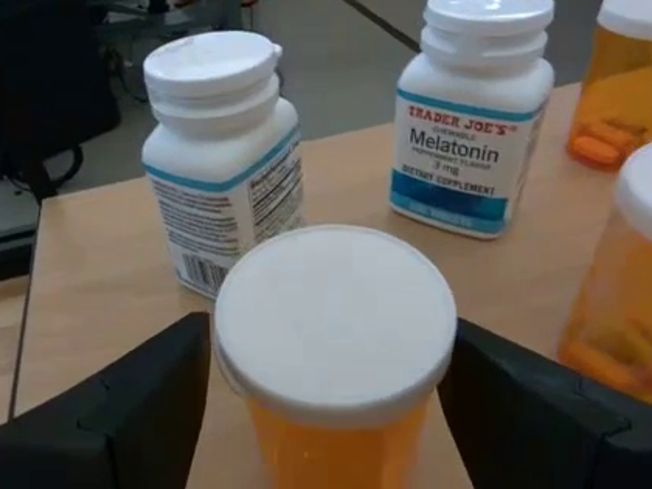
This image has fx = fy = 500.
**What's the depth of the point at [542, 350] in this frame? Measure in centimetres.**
16.7 cm

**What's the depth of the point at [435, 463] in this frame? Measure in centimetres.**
14.0 cm

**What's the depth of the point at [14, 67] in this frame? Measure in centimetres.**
164.4 cm

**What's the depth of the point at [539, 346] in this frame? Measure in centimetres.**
16.8 cm

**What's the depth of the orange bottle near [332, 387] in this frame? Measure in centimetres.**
8.3 cm

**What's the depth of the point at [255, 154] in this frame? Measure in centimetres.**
14.9 cm

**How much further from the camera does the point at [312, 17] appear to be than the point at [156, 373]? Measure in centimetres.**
313.2 cm

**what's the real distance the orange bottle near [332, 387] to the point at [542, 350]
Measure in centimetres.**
10.9 cm

